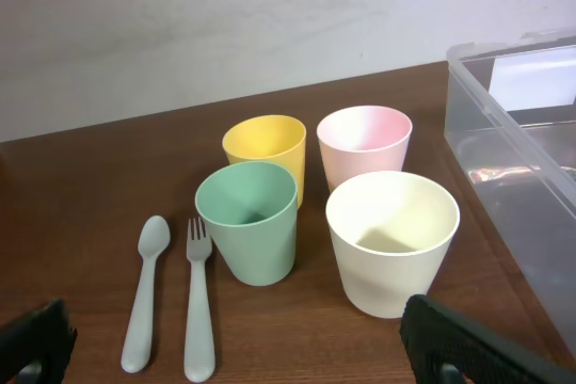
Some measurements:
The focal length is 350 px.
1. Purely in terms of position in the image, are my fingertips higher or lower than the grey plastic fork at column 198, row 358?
higher
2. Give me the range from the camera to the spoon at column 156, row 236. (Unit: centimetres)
35.7 cm
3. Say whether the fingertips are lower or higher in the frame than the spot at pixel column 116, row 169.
lower
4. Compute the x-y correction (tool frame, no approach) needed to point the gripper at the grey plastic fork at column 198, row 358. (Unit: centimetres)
3.0 cm left and 14.2 cm down
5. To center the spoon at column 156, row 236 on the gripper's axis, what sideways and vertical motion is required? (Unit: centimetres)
8.7 cm left and 12.5 cm down
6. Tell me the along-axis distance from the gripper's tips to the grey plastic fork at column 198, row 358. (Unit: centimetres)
9.8 cm
